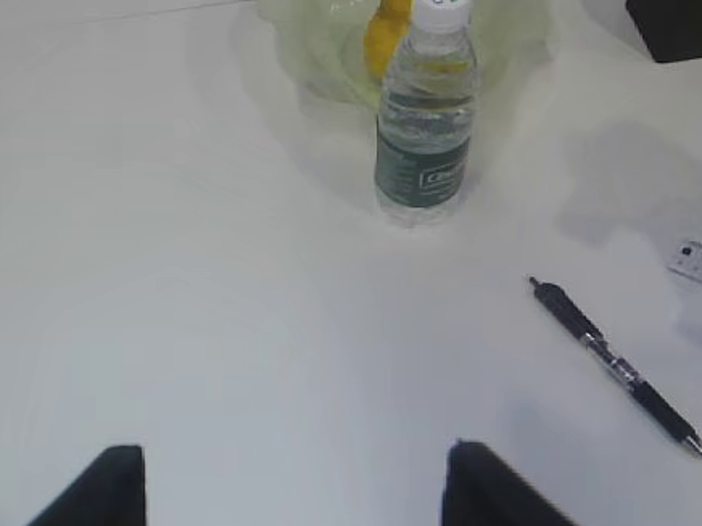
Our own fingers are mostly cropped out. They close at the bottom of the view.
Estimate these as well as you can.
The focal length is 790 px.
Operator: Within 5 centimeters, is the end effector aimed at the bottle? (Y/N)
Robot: N.
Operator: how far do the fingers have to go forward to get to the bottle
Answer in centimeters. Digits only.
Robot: 36.5
